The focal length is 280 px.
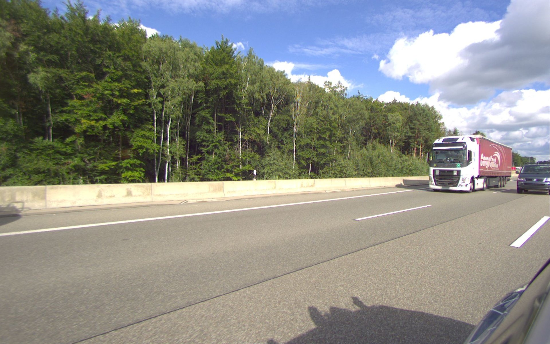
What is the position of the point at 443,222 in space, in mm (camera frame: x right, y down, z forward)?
(4836, 1462, 7997)

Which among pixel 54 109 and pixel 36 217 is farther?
pixel 54 109

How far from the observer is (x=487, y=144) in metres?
21.6

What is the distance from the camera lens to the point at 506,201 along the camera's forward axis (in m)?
13.7

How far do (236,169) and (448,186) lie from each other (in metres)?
25.8

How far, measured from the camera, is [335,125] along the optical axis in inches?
1892

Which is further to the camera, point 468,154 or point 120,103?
point 120,103

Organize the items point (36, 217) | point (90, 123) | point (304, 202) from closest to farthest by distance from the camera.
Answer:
point (36, 217) < point (304, 202) < point (90, 123)

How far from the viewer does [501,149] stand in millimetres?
25362

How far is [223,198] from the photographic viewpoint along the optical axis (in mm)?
13707

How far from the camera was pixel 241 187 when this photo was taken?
592 inches

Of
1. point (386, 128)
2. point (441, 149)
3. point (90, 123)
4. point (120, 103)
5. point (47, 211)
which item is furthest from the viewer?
point (386, 128)

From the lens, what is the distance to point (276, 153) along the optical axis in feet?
130

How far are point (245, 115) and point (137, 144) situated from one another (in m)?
17.9

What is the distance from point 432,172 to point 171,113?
26073mm

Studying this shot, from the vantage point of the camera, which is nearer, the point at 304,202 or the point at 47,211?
the point at 47,211

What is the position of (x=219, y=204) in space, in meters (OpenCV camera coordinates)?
(-2.17, 1.43, 11.89)

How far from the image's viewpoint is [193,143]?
41.2 m

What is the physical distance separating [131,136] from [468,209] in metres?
29.7

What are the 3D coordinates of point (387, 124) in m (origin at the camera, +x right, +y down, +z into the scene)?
(30.33, -11.07, 74.55)

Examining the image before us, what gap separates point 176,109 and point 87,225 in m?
25.4

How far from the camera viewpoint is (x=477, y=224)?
7.90 metres

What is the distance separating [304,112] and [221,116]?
17537 mm
